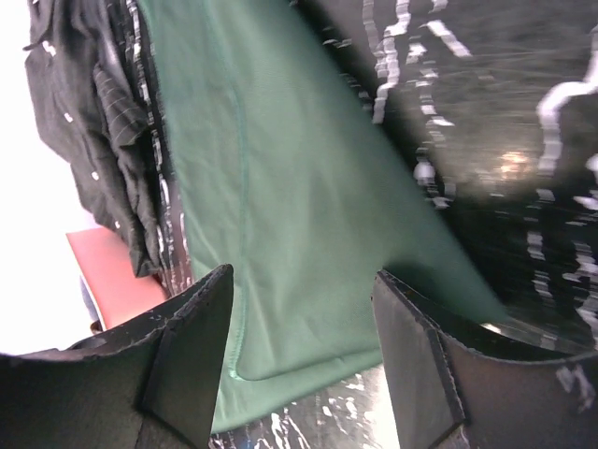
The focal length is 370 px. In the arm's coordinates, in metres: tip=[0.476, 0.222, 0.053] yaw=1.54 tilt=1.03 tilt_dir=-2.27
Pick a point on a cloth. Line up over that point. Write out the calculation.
Cloth: at (297, 192)
Spot straight below the gripper: (354, 257)
Gap right in the image ≈ -0.044 m
Gap up in the image ≈ 0.023 m
Image right, in the arm's axes = (cos(yaw), sin(yaw)) = (cos(1.54), sin(1.54)) = (0.031, 1.000)
Image up, in the arm's axes = (-sin(yaw), cos(yaw)) = (-1.000, 0.031)
Move = gap right × image right + gap up × image up = -0.044 × (0.031, 1.000) + 0.023 × (-1.000, 0.031) = (-0.024, -0.043) m
Goal = tip + move = (0.476, 0.222) + (-0.024, -0.043) = (0.452, 0.179) m
Length of the move = √((-0.024)² + (-0.043)²) = 0.049 m
Lined up already (within 0.02 m)? 0.049 ≥ 0.02, so no
